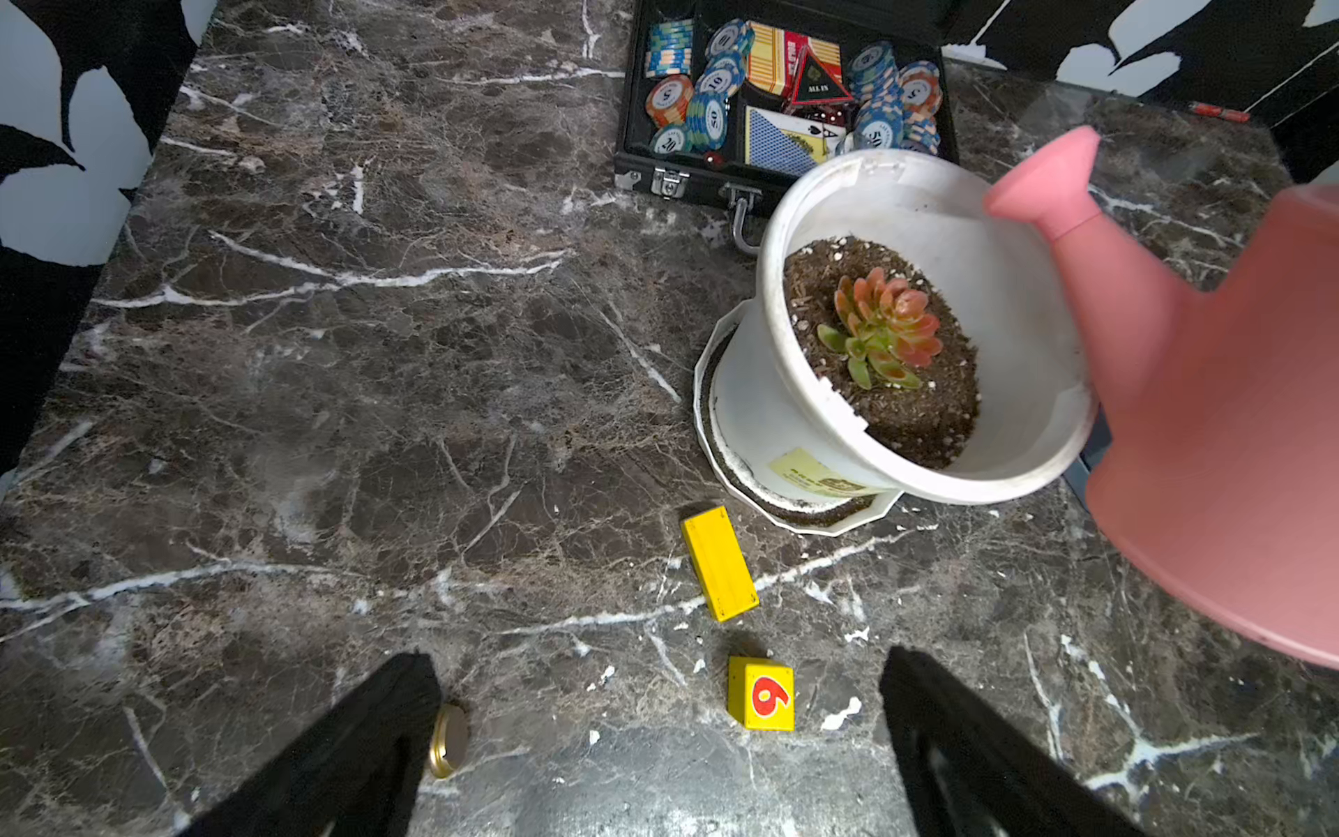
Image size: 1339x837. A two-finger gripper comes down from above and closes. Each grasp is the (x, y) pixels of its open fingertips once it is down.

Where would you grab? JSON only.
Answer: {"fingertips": [[744, 624], [762, 758]]}

